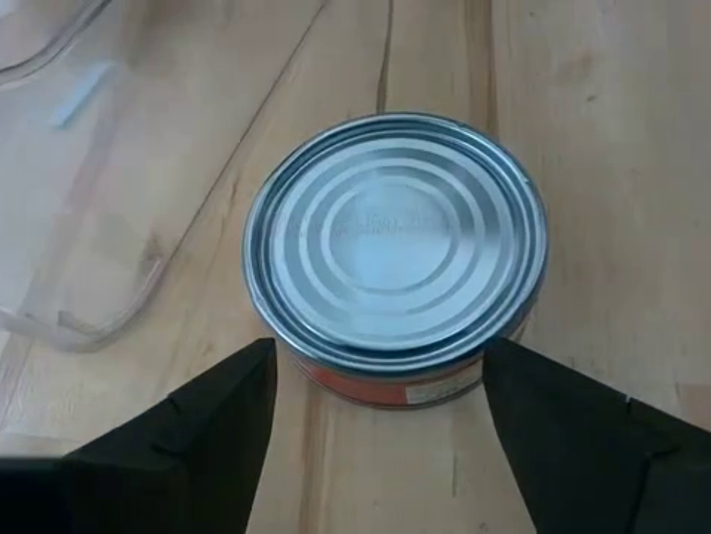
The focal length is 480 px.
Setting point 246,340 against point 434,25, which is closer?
point 246,340

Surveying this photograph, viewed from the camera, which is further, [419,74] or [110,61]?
[110,61]

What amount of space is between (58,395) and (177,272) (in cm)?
5.7

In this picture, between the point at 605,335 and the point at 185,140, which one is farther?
the point at 185,140

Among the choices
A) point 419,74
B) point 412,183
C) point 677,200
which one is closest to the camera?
point 412,183

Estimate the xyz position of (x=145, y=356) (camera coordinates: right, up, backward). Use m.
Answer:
(-0.071, -0.030, -0.160)

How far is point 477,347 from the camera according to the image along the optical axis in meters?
0.115

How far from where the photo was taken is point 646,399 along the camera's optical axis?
0.134 meters

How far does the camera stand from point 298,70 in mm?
213

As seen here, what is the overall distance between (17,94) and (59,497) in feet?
0.882

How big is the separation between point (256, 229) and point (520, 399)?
83mm

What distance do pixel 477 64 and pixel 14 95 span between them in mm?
225

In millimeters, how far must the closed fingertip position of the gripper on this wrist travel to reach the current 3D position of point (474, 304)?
27

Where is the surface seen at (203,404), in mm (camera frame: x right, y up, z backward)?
(-23, -21, -71)

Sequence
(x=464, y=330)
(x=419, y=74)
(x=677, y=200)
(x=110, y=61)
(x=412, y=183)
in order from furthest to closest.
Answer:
(x=110, y=61), (x=419, y=74), (x=677, y=200), (x=412, y=183), (x=464, y=330)

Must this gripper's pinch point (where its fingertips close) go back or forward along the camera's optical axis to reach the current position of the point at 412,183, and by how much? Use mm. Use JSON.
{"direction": "forward", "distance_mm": 29}

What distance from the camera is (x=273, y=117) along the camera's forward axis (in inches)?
7.95

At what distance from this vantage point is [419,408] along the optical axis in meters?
0.140

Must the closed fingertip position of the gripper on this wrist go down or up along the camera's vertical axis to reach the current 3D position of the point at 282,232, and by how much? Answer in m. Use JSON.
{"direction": "up", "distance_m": 0.030}

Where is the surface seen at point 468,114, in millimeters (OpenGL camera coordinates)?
(44, 59, -188)

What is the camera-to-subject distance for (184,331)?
162 millimetres

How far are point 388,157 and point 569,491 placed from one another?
0.099m

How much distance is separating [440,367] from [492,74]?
13.4 cm

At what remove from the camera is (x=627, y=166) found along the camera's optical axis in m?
0.169

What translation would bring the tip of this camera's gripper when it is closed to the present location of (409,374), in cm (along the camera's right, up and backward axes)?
(0.7, -0.6, -0.5)

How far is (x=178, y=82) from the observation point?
22.1 centimetres

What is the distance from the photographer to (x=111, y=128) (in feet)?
0.698
